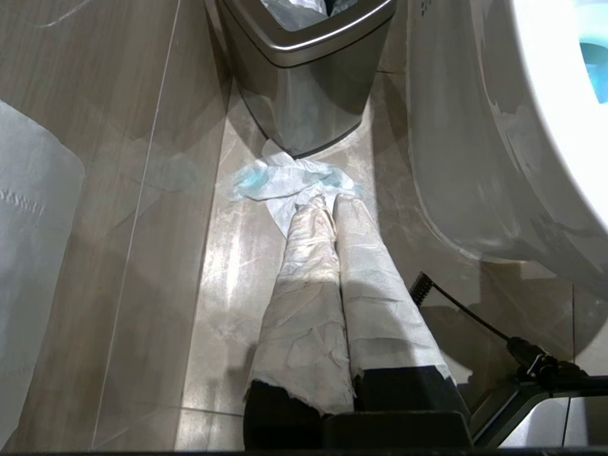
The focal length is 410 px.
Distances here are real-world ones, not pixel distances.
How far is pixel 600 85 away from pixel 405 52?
381 millimetres

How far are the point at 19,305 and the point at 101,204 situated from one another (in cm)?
23.8

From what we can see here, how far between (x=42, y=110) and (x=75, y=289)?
0.14m

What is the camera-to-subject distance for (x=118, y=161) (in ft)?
1.20

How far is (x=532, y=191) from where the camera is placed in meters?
0.34

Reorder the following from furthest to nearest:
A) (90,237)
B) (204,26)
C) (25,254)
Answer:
(204,26) > (90,237) > (25,254)

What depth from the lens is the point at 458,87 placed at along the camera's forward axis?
1.802ft

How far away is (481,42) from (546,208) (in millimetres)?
166

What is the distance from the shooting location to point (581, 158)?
0.28 metres

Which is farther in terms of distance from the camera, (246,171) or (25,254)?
(246,171)

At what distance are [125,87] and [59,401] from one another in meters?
0.27

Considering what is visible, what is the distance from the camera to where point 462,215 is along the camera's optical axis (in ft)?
2.11

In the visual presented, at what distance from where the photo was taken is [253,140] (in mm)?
740

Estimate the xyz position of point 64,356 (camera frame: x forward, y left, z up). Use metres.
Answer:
(0.308, 0.182, -0.098)

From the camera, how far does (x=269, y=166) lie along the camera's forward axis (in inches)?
28.05

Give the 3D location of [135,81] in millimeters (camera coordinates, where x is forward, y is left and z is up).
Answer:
(389, 160, 139)

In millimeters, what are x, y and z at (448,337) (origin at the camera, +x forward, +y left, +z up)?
(679, -236, -180)

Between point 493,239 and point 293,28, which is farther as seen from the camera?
point 493,239

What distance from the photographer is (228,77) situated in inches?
28.99

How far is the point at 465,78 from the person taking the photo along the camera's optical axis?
504mm

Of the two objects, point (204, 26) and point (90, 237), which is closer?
point (90, 237)

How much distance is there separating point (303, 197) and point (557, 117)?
45.2 cm

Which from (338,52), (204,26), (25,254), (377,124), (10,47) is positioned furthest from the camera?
(377,124)
